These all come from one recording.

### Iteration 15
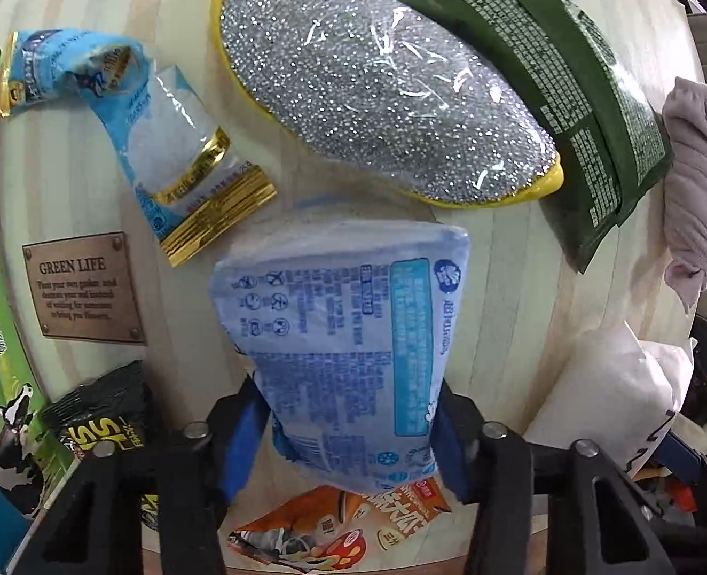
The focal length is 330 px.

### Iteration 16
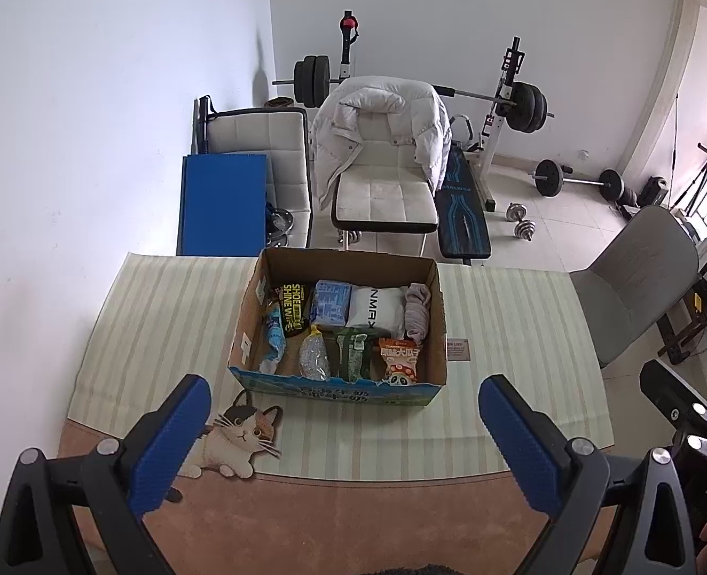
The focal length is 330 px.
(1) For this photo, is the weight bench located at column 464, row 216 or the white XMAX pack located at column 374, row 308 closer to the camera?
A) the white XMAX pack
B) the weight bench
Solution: A) the white XMAX pack
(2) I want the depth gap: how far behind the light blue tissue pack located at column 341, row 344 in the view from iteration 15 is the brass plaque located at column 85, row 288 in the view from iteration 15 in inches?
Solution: 0.8 in
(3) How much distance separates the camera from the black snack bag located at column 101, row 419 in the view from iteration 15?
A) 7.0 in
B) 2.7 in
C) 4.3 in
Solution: C) 4.3 in
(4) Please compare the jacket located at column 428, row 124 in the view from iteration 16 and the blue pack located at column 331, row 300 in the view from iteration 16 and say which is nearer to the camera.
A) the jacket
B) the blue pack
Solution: B) the blue pack
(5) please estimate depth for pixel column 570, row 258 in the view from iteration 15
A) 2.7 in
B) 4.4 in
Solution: B) 4.4 in
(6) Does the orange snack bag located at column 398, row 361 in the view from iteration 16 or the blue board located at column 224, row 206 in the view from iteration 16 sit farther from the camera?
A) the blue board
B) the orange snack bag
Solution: A) the blue board
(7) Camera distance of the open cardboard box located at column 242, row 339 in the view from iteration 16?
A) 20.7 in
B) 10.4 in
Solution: A) 20.7 in
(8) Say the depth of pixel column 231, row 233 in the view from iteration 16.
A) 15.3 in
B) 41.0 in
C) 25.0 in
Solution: B) 41.0 in
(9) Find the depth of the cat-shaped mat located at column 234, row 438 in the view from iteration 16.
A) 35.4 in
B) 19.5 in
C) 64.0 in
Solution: B) 19.5 in
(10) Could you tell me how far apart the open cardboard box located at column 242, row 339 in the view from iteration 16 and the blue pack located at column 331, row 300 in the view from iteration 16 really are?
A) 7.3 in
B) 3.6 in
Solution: A) 7.3 in
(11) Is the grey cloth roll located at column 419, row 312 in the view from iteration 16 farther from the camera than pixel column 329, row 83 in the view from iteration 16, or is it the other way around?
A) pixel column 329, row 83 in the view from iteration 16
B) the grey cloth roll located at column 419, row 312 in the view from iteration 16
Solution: A) pixel column 329, row 83 in the view from iteration 16
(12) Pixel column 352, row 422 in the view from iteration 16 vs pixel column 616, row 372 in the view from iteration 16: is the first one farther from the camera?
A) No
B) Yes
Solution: A) No
